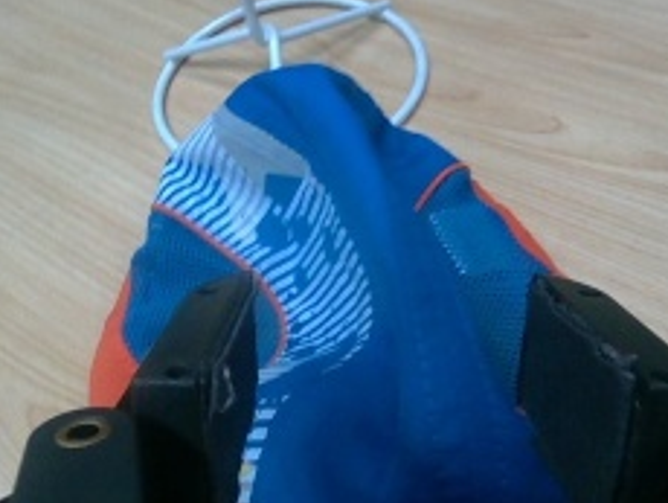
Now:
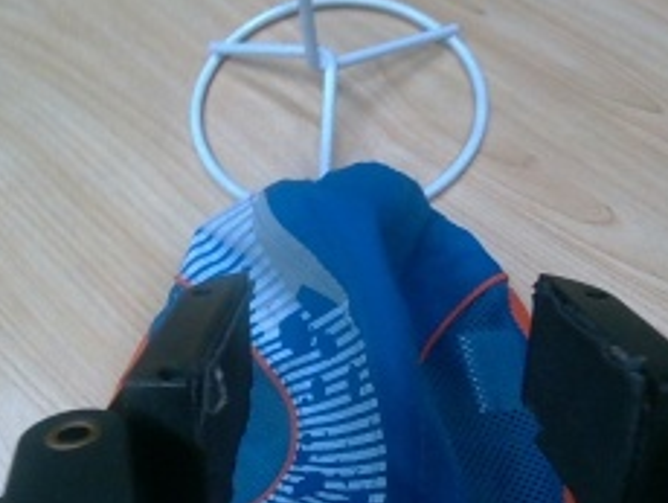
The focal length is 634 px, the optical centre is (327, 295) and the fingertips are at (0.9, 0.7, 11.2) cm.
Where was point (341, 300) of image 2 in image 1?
[303, 172]
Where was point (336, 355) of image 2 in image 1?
[313, 236]
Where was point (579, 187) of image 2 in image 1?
[524, 107]
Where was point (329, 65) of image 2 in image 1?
[272, 37]
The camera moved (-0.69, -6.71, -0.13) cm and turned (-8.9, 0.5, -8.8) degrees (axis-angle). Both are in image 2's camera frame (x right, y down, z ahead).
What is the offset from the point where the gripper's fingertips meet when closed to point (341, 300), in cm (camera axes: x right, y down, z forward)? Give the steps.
In image 1: (303, 172)
Lens distortion: small
Corrected for the turn = (303, 172) rotated by (8.9, -0.5, 8.8) degrees = (324, 63)
Shift in y = 63 - 300 = -237 px
Pixels from centre = 63 - 295 = -232 px
Depth = (focal length * move down - pixels from centre * move ahead) / shift = (634 * (-6.71) - (-232) * (-0.13)) / (-237) = (-4254.14 - 30.16) / (-237) = -4284.3 / (-237) = 18.1 cm
Right of the camera = (x - centre x) * depth / focal length = (341 - 327) * 18.1 / 634 = 0.4 cm
Down from the camera = (y - centre y) * depth / focal length = (300 - 295) * 18.1 / 634 = 0.1 cm
From the fingertips = (right, down, depth) - fingertips = (0.4, 0.1, 18.1) - (0.9, 0.7, 11.2) = (-0.5, -0.6, 6.9) cm
Between the fingers? no
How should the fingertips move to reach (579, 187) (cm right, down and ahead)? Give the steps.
In image 1: (524, 107)
Lens distortion: small
Corrected for the turn = (524, 107) rotated by (8.9, -0.5, 8.8) degrees = (565, 30)
Shift in y = 30 - 187 = -157 px
Pixels from centre = 30 - 295 = -265 px
Depth = (focal length * move down - pixels from centre * move ahead) / shift = (634 * (-6.71) - (-265) * (-0.13)) / (-157) = (-4254.14 - 34.45) / (-157) = -4288.59 / (-157) = 27.3 cm
Right of the camera = (x - centre x) * depth / focal length = (579 - 327) * 27.3 / 634 = 10.9 cm
Down from the camera = (y - centre y) * depth / focal length = (187 - 295) * 27.3 / 634 = -4.7 cm
From the fingertips = (right, down, depth) - fingertips = (10.9, -4.7, 27.3) - (0.9, 0.7, 11.2) = (10.0, -5.4, 16.1) cm
Between the fingers? no
